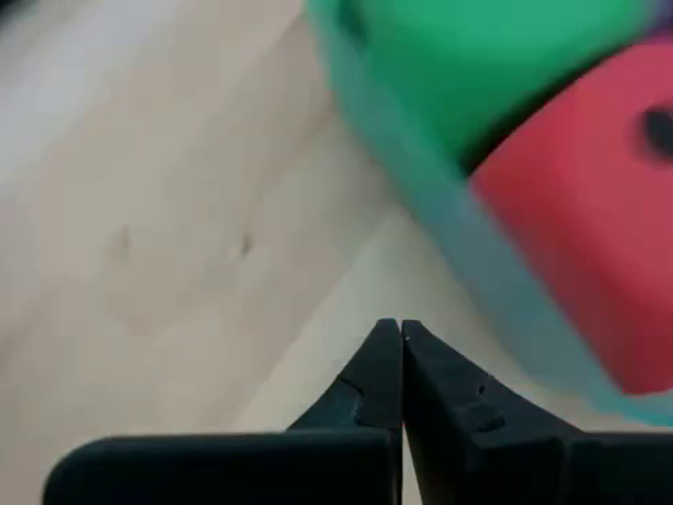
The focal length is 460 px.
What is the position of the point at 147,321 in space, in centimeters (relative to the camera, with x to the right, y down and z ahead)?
(-7.3, 2.7, 17.9)

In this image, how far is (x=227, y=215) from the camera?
196mm

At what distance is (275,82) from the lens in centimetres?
21.3

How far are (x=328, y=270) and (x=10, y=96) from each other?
16.7 centimetres

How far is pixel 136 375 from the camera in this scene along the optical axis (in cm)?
17.1

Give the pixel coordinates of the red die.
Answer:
(656, 197)

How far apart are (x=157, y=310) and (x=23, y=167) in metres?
0.09

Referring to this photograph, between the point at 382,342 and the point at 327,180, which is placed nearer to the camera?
the point at 382,342

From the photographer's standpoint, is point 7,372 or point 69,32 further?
point 69,32

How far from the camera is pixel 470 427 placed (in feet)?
0.19

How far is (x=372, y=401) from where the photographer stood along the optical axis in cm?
6.7

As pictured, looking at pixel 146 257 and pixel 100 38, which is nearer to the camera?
pixel 146 257

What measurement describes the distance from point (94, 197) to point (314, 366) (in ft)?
0.40

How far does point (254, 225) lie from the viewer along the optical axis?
0.637 feet

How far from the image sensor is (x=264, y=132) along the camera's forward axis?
206 millimetres

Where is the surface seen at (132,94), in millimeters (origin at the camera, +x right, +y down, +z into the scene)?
(-94, -73, 213)

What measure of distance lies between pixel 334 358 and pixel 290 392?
0.067ft

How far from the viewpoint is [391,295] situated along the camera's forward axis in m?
0.18
